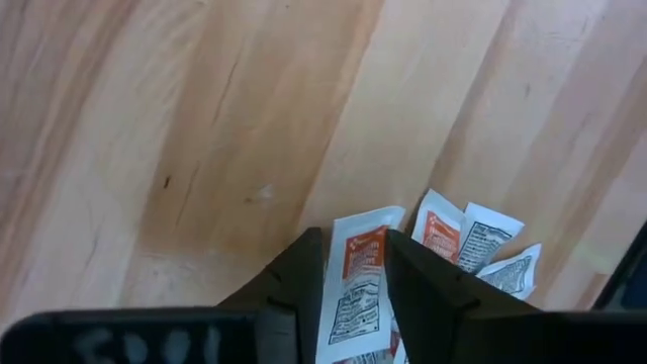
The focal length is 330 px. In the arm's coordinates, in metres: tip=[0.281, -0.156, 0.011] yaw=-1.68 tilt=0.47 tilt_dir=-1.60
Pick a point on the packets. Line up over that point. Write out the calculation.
Packets: at (356, 288)
Where the gripper would land: (349, 237)
Offset right in the image: about 0.003 m
Offset up in the image: about -0.022 m
Image right, in the arm's axes = (cos(yaw), sin(yaw)) = (cos(-1.68), sin(-1.68)) = (-0.109, -0.994)
Image up, in the arm's axes = (-sin(yaw), cos(yaw)) = (0.994, -0.109)
Move = offset right * image right + offset up * image up = 0.003 * (-0.109, -0.994) + (-0.022) * (0.994, -0.109) = (-0.022, -0.001) m
New position = tip + move = (0.281, -0.156) + (-0.022, -0.001) = (0.259, -0.157) m
Distance to move = sqrt((-0.022)^2 + (-0.001)^2) = 0.022 m
Already lined up (within 0.02 m)? 0.022 >= 0.02, so no
